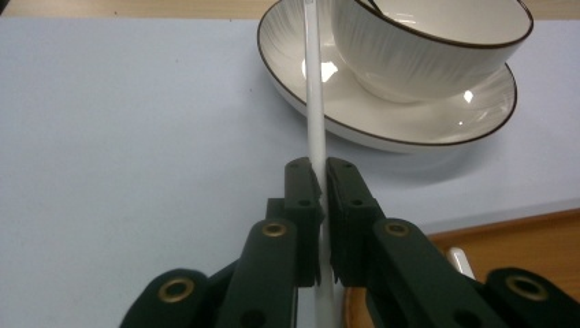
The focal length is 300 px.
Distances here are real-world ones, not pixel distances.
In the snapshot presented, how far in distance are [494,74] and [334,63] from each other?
0.12 m

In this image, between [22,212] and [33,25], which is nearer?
[22,212]

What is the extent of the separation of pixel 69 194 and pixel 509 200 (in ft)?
0.80

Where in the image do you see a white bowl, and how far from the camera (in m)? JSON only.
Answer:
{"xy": [423, 47], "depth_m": 0.142}

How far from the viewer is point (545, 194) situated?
18.4cm

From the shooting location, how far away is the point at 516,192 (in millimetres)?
182

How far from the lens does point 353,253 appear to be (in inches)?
2.96

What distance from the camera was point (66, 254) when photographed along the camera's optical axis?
0.423ft

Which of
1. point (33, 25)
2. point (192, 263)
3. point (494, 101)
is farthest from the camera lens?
point (33, 25)

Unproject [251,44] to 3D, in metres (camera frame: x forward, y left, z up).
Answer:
(0.241, 0.031, 0.097)

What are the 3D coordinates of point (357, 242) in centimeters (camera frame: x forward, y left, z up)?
(7.5, -1.7, -2.0)

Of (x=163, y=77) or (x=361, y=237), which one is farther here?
(x=163, y=77)

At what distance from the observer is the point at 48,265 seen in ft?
0.41

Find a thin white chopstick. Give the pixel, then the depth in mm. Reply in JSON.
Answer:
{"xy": [313, 88], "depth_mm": 112}

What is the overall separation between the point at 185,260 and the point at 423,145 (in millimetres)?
131

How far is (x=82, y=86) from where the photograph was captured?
0.19 m

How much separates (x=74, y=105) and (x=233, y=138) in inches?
3.93

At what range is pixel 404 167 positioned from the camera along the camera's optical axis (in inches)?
7.20

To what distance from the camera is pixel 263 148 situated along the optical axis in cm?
17.8
